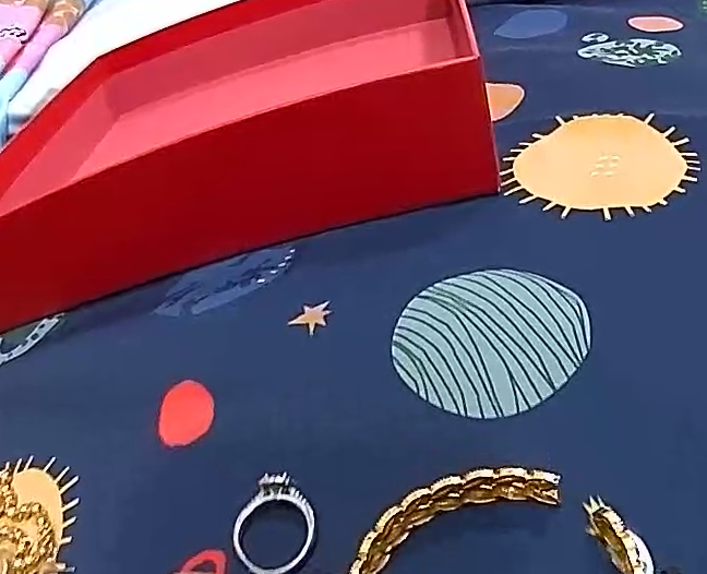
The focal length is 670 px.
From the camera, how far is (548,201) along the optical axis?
0.213 m

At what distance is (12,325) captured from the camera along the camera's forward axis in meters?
0.262

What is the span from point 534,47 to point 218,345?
0.769ft

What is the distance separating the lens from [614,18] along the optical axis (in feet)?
1.154

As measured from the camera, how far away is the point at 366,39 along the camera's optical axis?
0.406 metres

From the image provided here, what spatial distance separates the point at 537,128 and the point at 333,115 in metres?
0.091

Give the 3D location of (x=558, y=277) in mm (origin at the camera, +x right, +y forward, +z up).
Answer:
(56, 181, 3)

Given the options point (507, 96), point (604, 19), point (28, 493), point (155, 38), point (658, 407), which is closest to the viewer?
point (658, 407)

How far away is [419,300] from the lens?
187mm

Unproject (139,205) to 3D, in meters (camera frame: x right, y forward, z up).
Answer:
(-0.075, 0.228, 0.030)

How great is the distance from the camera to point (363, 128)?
0.210 m

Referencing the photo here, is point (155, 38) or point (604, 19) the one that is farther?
point (155, 38)

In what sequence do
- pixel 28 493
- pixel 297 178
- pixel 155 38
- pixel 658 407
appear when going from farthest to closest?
pixel 155 38, pixel 297 178, pixel 28 493, pixel 658 407

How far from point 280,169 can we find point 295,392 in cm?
7.9

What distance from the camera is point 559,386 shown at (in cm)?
15.1

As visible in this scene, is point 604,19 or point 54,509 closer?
point 54,509

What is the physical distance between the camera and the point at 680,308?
0.160 meters

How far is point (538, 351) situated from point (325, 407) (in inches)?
2.16

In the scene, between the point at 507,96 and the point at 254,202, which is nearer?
the point at 254,202

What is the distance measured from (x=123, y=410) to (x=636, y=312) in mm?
151

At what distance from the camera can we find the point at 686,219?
188mm

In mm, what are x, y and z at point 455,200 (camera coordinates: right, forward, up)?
(33, 226, 30)

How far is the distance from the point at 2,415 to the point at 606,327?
205 mm
